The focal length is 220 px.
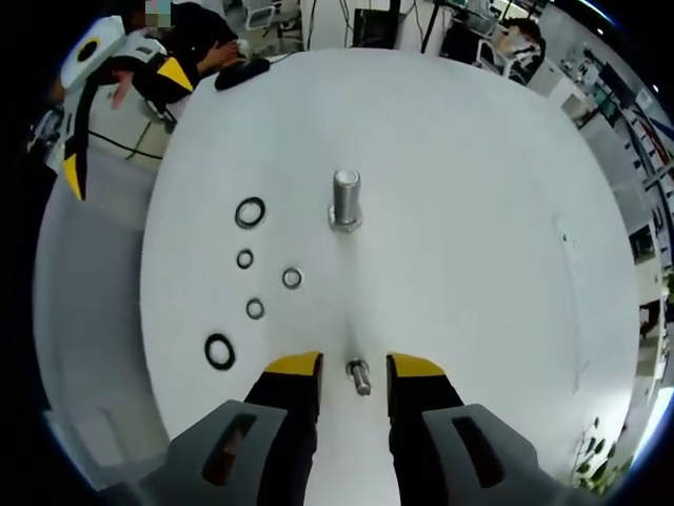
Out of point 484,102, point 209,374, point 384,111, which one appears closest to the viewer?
point 209,374

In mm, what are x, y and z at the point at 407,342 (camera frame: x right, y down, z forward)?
(53, 72, 178)

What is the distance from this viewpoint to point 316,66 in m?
0.288

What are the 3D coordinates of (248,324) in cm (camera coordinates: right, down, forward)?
(-8.5, 5.8, 17.8)

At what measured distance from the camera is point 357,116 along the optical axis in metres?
0.248

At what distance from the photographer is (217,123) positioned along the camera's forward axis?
24.4cm

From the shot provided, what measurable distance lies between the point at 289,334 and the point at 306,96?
1.014 ft

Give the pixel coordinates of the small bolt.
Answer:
[359,376]

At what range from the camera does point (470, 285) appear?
193 mm

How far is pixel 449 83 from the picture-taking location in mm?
294

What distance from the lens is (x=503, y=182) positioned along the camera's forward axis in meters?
0.231

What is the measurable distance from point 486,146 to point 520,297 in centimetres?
21.6

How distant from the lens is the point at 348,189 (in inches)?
5.77

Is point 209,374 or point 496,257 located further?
point 496,257

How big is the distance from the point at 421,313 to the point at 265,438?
0.545ft

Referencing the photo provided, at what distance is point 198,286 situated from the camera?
184mm

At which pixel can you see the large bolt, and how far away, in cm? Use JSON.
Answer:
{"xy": [345, 201], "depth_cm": 16.2}

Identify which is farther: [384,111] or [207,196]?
[384,111]

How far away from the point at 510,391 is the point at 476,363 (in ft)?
0.234
